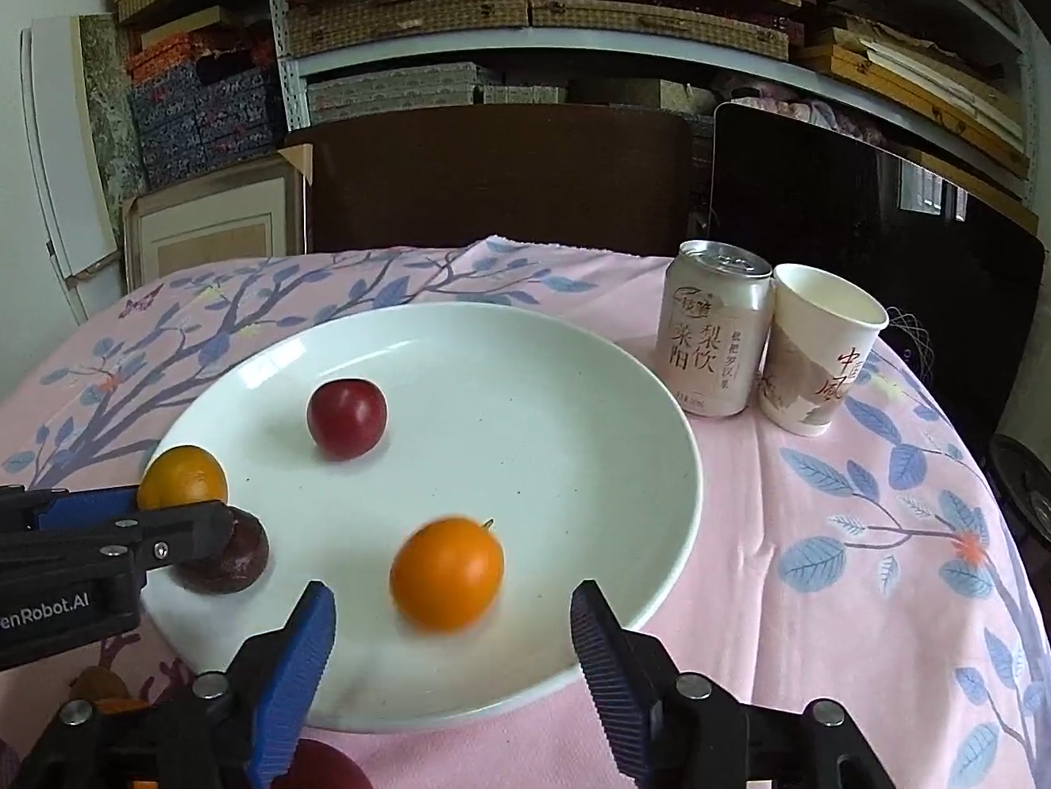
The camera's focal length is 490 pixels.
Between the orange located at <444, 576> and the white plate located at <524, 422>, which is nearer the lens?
The orange.
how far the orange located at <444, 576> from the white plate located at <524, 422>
About 5 in apart.
